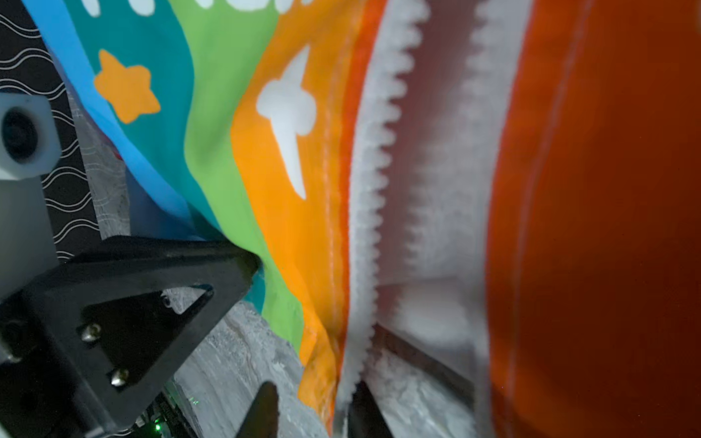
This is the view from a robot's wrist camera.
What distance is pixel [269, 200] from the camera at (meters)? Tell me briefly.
Pixel [269, 200] appears at a camera distance of 0.083 m.
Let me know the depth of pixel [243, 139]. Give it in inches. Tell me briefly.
Along the camera's viewing axis, pixel [243, 139] is 3.1 in out.
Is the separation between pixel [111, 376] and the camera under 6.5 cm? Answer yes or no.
No.
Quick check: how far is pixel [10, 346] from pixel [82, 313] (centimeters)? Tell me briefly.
Taking depth into account, pixel [10, 346] and pixel [82, 313] are 2.1 cm apart.
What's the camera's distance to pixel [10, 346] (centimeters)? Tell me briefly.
The z-distance from the camera to pixel [10, 346] is 10.1 cm.
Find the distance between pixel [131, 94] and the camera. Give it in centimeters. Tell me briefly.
In camera coordinates, pixel [131, 94] has a depth of 10.5 cm.
